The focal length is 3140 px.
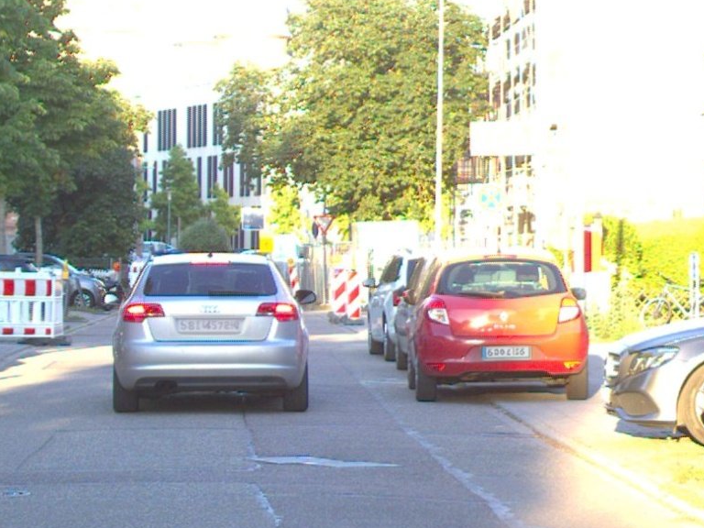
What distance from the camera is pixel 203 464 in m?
22.1

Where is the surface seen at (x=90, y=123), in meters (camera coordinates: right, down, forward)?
(-5.88, -3.14, 71.01)

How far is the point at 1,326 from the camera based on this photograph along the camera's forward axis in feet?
136

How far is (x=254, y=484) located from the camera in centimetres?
2028

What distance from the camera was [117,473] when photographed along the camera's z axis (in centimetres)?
2105

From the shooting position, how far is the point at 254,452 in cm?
2338

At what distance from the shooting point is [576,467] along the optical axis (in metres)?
22.9

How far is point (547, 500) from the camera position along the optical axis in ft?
64.0

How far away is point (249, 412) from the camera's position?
2890 cm

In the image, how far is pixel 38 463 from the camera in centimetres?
2235
